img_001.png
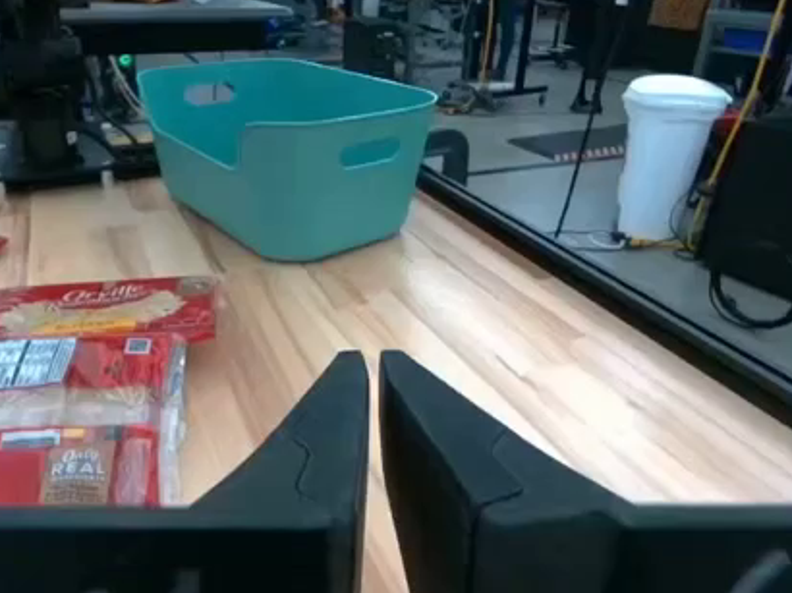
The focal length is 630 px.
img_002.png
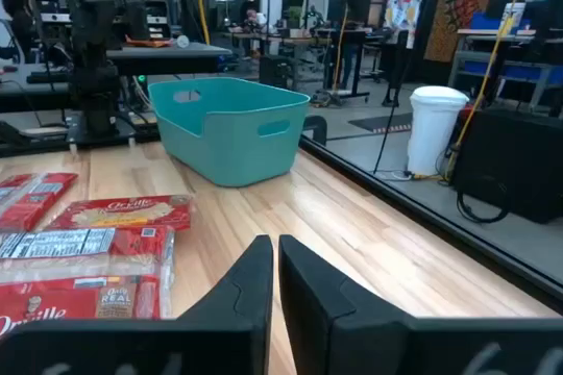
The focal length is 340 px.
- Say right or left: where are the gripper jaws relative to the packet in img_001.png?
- right
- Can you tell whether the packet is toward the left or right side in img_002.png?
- left
